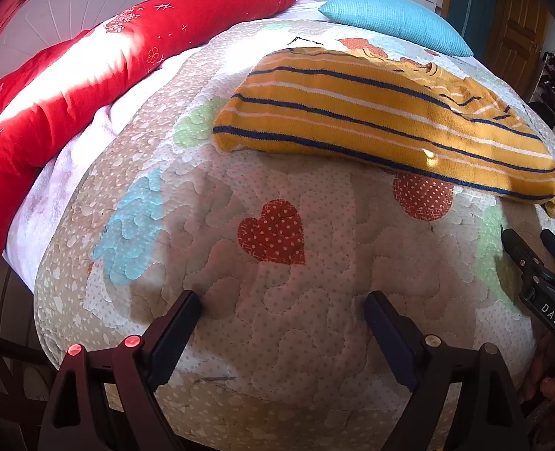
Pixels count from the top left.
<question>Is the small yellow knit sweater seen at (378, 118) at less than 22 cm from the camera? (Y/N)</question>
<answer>Y</answer>
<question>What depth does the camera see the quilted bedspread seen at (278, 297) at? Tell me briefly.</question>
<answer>The camera is 11.5 cm from the quilted bedspread seen at (278, 297).</answer>
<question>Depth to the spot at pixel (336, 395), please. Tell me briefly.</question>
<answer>The spot at pixel (336, 395) sits about 9.2 cm away.</answer>
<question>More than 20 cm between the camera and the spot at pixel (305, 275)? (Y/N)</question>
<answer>N</answer>
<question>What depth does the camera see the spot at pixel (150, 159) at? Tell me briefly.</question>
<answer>Depth: 18.3 cm.</answer>
